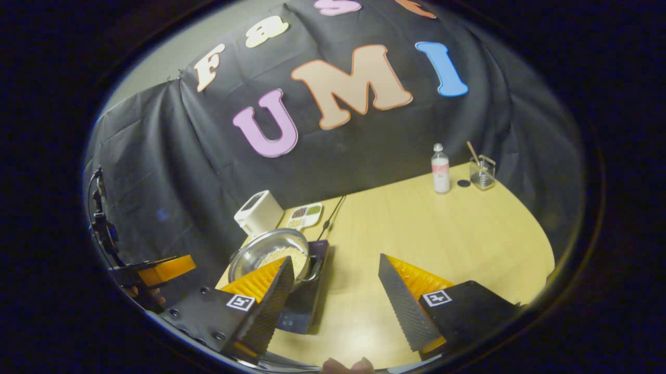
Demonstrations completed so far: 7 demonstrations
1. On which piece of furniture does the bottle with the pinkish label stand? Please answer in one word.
Table
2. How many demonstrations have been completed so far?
7 demonstrations
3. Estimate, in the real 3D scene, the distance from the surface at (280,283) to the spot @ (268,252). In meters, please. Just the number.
0.39
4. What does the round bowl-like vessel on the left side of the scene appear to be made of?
It appears to be made of shiny metal.
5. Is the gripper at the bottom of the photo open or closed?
It is open.
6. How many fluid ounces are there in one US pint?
There are 16 US fluid ounces in one US pint.
